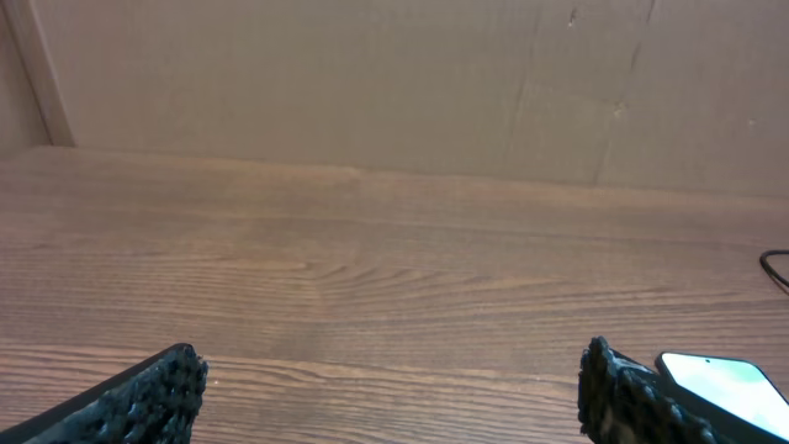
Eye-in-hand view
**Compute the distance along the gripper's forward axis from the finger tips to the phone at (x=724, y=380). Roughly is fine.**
14 centimeters or so.

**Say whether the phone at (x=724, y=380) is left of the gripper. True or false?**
False

